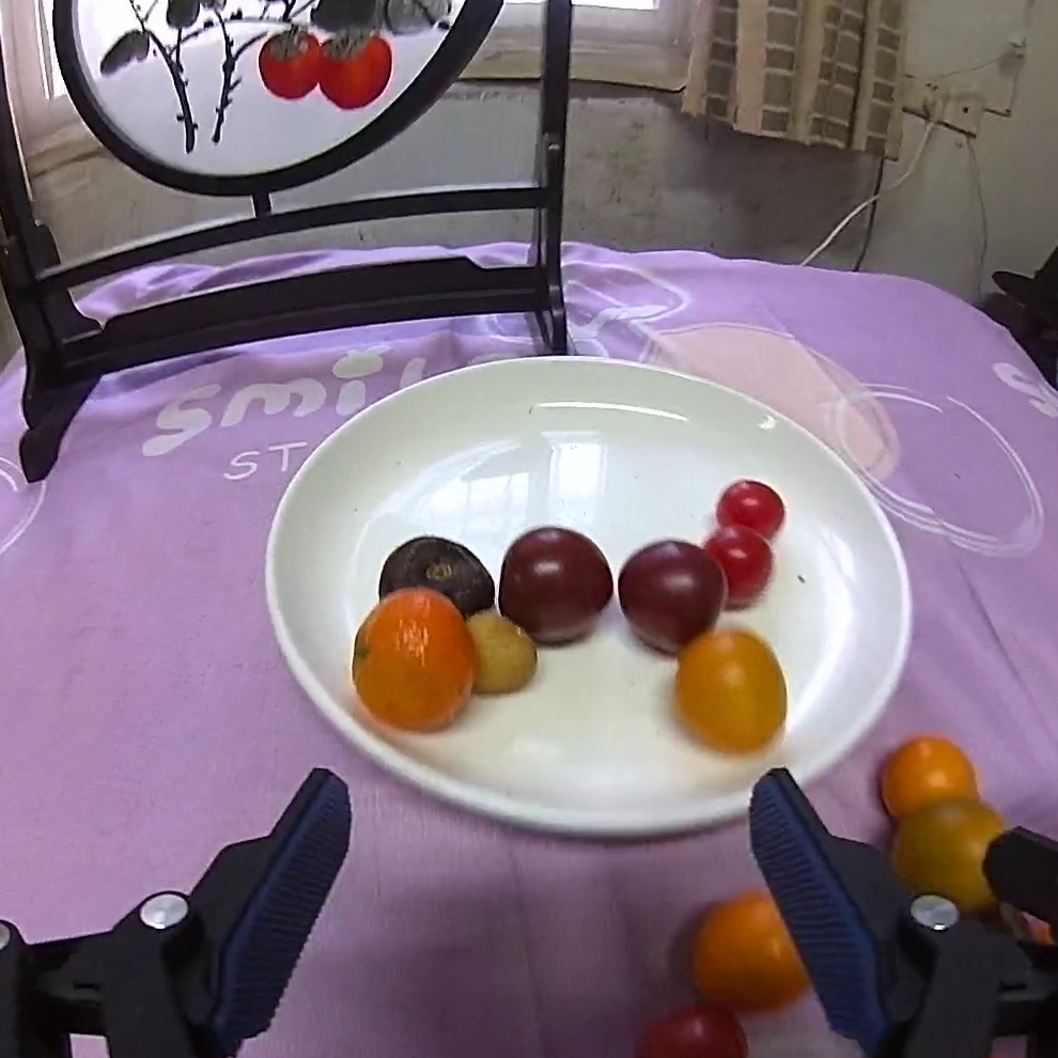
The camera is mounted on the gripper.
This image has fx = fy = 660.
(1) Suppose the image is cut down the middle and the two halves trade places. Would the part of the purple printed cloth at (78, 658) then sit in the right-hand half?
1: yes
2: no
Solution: 1: yes
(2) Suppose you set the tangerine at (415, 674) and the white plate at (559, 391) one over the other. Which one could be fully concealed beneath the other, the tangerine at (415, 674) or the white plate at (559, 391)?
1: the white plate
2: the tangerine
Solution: 2: the tangerine
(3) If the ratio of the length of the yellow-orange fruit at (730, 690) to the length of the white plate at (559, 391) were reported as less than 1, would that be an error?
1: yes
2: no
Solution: 2: no
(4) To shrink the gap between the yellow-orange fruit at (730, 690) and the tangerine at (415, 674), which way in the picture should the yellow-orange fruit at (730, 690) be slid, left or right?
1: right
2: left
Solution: 2: left
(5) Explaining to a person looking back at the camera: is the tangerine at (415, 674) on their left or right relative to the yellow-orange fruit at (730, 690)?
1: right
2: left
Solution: 1: right
